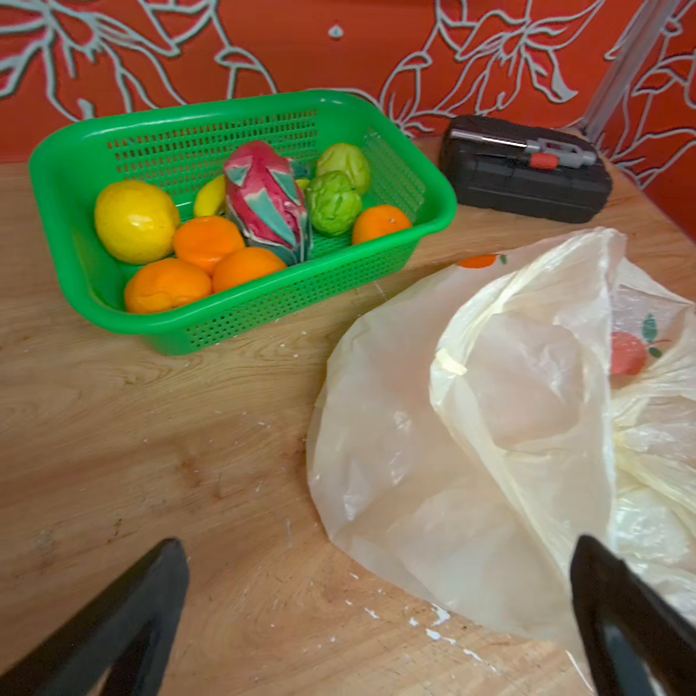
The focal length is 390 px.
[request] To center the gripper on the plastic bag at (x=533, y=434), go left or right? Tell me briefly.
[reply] Right, I think.
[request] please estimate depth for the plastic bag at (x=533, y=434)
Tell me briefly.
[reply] Roughly 23.8 cm from the viewpoint.
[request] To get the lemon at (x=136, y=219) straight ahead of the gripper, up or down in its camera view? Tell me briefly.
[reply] Up, in the camera frame.
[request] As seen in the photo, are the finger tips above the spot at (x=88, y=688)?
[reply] Yes.
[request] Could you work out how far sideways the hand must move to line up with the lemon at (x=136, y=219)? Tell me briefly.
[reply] Just about 22.6 cm left.
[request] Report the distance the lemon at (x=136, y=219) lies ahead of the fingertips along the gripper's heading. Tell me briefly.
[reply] Roughly 32.2 cm.
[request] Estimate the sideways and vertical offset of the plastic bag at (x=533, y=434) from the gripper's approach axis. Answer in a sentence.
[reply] Go 9.8 cm right and 7.0 cm down.
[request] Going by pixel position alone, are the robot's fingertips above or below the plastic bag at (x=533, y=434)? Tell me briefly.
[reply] In the image, the robot's fingertips are below the plastic bag at (x=533, y=434).
